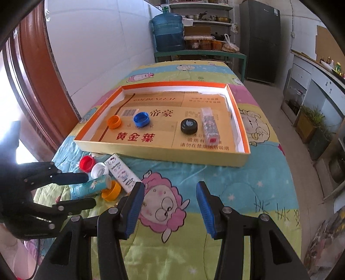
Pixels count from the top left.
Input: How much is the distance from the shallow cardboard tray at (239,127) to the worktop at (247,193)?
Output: 10.8 cm.
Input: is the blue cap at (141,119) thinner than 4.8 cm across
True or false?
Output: True.
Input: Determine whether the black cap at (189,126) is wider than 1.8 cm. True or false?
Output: True.
